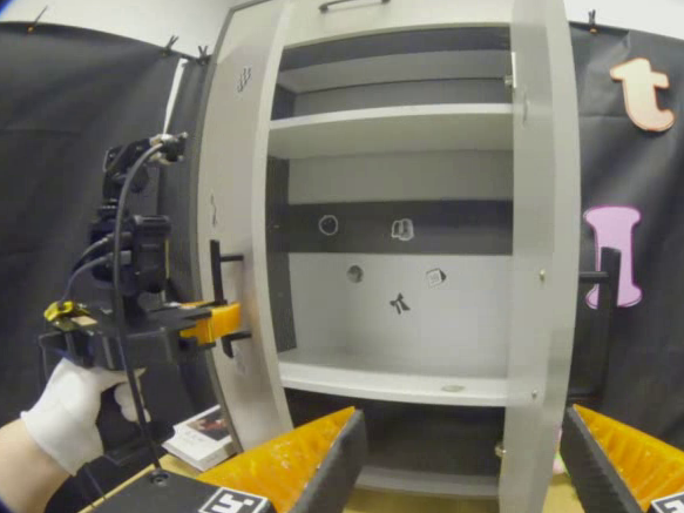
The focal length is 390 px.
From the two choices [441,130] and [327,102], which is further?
[327,102]

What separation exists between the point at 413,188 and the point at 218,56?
0.696 feet

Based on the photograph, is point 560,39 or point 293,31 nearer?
point 560,39

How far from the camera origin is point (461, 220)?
31.5 centimetres

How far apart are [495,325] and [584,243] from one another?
15.7 cm

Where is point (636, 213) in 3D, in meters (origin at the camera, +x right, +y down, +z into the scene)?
(0.318, -0.060, 0.317)

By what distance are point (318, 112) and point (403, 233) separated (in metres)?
0.159

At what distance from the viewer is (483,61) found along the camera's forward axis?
0.238 metres

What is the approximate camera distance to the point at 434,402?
0.708 ft

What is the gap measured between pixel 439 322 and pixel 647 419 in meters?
0.338

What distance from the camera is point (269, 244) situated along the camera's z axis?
35.4cm

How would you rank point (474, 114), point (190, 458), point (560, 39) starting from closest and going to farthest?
point (560, 39) < point (474, 114) < point (190, 458)

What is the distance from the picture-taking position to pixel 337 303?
36.8 cm

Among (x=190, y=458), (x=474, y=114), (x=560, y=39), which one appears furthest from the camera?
(x=190, y=458)

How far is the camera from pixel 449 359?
32.9cm

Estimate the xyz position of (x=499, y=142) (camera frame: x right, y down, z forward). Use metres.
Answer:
(0.116, -0.103, 0.260)

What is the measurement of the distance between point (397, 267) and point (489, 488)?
0.232 m

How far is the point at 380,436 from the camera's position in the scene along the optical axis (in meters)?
0.304

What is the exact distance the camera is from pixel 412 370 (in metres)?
0.291

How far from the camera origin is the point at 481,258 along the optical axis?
312mm

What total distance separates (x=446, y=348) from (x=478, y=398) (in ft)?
0.408

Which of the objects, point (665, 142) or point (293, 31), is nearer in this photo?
point (293, 31)

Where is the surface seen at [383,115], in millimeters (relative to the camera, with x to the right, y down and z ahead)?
(20, -94, 208)
